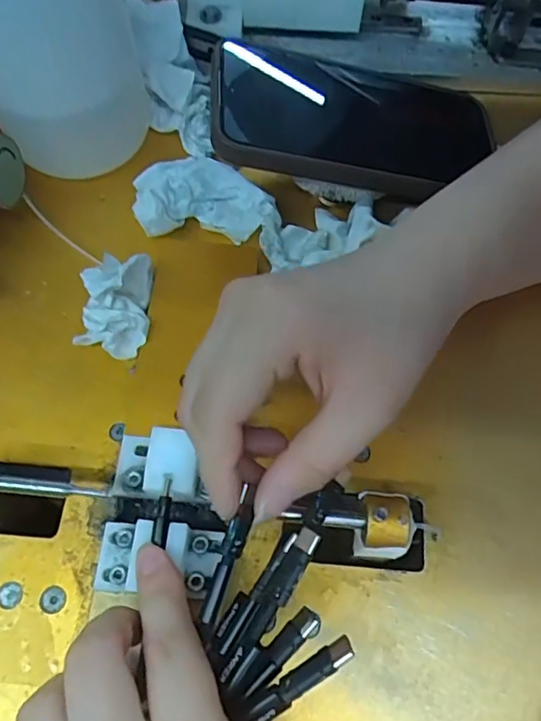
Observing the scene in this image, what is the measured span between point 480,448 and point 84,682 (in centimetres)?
18.5

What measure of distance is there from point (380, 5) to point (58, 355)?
284 mm

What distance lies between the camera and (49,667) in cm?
21.9

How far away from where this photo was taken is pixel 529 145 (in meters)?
0.244

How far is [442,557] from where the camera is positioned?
0.240m

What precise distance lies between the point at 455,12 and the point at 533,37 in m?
0.052

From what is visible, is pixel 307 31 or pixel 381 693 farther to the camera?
pixel 307 31

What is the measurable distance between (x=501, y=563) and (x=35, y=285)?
0.257 metres

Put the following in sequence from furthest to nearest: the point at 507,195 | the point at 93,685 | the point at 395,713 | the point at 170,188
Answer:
the point at 170,188 > the point at 507,195 > the point at 395,713 > the point at 93,685

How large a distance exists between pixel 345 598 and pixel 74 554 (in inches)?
4.49

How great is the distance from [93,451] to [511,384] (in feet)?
0.639

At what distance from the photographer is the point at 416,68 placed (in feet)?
1.131

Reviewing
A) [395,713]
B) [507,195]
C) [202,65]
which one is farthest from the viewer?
[202,65]

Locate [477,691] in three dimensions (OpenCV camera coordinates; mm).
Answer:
(80, 127, 218)

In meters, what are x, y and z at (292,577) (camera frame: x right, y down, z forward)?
(0.007, 0.070, 0.182)

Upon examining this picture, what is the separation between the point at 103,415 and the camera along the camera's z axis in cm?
26.6

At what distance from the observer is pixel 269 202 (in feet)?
0.946

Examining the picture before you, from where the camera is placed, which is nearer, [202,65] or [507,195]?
[507,195]

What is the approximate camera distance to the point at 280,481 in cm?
18.7

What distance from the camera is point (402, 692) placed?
0.715ft

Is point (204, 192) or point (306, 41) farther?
point (306, 41)

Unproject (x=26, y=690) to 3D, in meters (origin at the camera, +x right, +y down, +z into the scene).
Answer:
(-0.093, 0.126, 0.216)

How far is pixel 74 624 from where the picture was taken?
8.93 inches
